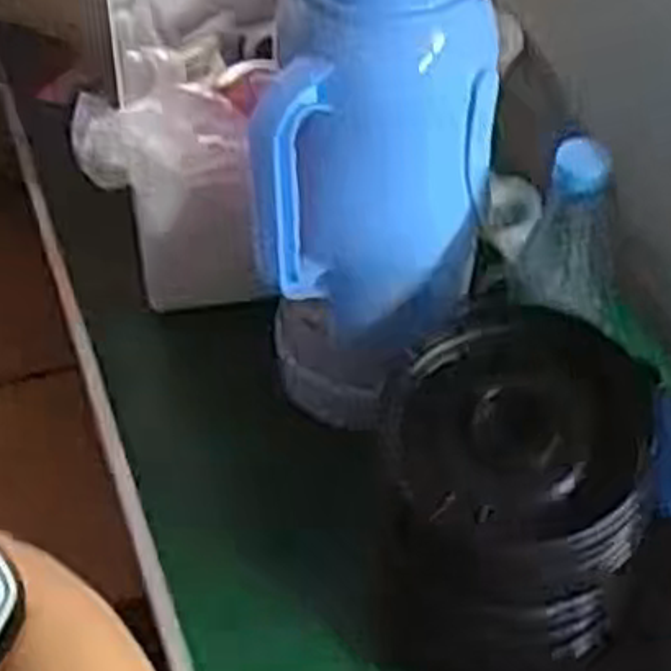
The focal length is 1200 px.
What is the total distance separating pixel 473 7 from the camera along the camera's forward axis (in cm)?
62.5

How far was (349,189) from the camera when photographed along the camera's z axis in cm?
67.2

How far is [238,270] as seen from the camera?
0.840 m

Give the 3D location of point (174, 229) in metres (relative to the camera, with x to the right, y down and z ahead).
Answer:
(-0.111, -0.073, 0.838)

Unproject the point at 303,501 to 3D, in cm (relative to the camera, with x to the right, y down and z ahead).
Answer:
(-2.1, 11.1, 81.3)

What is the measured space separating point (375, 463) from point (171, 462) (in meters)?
0.165

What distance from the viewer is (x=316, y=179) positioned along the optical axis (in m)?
0.673

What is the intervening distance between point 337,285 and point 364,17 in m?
0.184

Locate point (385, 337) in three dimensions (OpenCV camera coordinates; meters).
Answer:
(0.032, 0.001, 0.755)

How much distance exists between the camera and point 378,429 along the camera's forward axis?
78.2cm

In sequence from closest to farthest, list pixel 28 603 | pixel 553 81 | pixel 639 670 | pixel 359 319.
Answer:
pixel 28 603 < pixel 639 670 < pixel 359 319 < pixel 553 81

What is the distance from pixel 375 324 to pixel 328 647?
0.652 ft

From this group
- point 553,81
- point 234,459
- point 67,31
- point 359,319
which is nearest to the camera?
point 359,319

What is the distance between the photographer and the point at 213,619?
80.1 centimetres

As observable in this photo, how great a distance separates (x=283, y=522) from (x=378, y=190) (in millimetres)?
261

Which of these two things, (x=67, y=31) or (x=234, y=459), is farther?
(x=67, y=31)

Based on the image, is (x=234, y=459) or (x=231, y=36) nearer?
(x=234, y=459)

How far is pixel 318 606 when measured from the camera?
76.7 cm

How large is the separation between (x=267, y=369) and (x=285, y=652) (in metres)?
0.191

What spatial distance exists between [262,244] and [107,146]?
12.1 cm

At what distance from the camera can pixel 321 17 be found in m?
0.624

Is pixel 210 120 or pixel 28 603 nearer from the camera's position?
pixel 28 603

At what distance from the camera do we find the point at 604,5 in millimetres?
838
